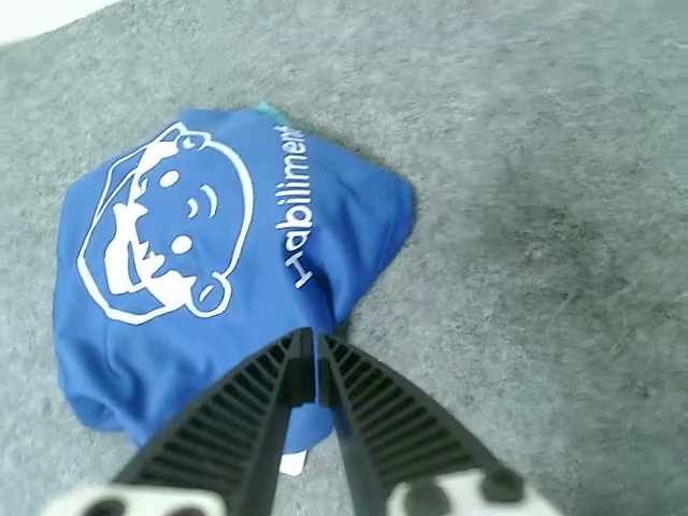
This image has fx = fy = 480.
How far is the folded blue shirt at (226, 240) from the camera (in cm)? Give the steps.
Real span ≈ 22.6 cm
Edge pixels: (55, 342), (364, 159)
Span in the image = √((364 - 55)² + (342 - 159)²) = 359 px
Distance from the camera = focal length × real span / span in the image = 480 × 22.6 / 359 = 30.2 cm
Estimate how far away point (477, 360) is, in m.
0.295
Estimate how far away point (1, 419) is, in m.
0.377
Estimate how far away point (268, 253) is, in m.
0.270
